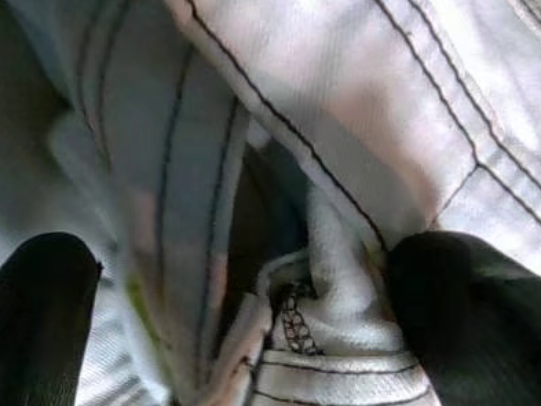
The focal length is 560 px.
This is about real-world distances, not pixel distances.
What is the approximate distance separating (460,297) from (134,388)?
7.7cm

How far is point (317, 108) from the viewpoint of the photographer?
0.089 meters

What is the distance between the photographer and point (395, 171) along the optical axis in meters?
0.098

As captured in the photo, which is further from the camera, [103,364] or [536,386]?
[103,364]

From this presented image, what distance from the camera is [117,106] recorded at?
11.4cm

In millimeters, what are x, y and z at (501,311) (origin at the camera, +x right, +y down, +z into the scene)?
(30, 14, 76)

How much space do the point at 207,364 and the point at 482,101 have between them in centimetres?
7.3

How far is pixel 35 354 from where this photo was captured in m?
0.067

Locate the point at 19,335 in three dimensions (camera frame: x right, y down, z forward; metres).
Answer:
(-0.031, 0.017, 0.066)

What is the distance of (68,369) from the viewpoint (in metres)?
0.083

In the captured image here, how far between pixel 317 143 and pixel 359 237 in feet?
0.061

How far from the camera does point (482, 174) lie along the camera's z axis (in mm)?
115

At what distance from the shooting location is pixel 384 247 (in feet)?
0.327

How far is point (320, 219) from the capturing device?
93 millimetres

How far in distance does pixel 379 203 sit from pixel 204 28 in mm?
41

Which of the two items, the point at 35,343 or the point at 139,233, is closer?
the point at 35,343

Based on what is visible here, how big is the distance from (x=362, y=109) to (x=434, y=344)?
40 millimetres

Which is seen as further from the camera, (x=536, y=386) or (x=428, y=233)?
(x=428, y=233)

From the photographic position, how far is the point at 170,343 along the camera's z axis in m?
0.104

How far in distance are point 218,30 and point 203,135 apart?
1.7cm

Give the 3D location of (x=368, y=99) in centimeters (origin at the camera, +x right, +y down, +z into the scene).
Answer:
(1.6, -1.7, 9.3)
